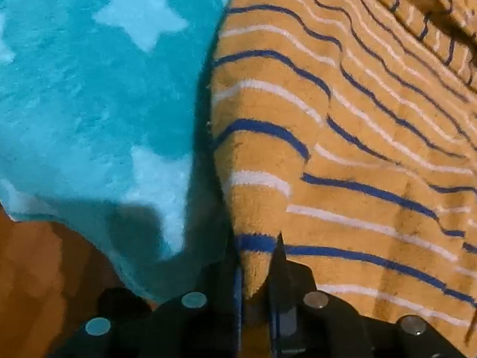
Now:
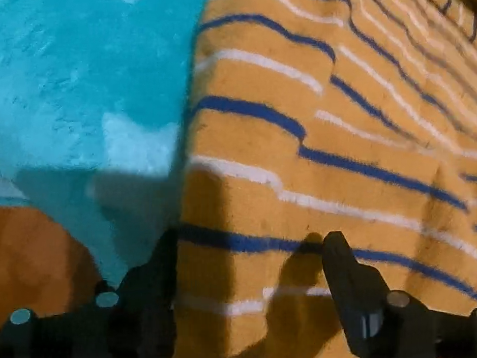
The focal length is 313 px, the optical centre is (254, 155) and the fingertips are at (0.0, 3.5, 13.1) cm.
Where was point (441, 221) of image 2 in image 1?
[411, 227]
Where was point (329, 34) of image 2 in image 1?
[325, 72]
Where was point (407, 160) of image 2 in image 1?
[380, 177]
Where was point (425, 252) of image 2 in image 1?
[399, 253]
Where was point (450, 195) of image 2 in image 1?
[419, 205]
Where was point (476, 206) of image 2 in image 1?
[446, 214]
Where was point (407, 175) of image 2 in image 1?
[381, 188]
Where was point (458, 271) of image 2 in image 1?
[429, 269]
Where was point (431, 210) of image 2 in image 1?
[402, 218]
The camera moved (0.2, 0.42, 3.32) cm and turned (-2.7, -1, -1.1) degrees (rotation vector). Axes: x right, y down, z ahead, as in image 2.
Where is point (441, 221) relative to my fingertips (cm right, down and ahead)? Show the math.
In image 1: (411, 227)
Lens distortion: too large to triangulate
Depth by eye: about 13.9 cm
Right of the camera: about 9.8 cm
Down from the camera: about 3.4 cm
From the fingertips = (right, down, depth) - fingertips = (9.8, 3.4, 13.9) - (0.0, 3.5, 13.1) = (9.8, -0.1, 0.8) cm
Is that point where the fingertips would close? no
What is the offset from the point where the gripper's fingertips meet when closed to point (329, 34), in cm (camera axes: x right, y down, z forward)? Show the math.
In image 1: (325, 72)
Lens distortion: too large to triangulate
Depth by eye: about 13.7 cm
Right of the camera: about 3.6 cm
Down from the camera: about -5.8 cm
From the fingertips = (right, down, depth) - fingertips = (3.6, -5.8, 13.7) - (0.0, 3.5, 13.1) = (3.6, -9.3, 0.6) cm
Is that point where the fingertips would close? no
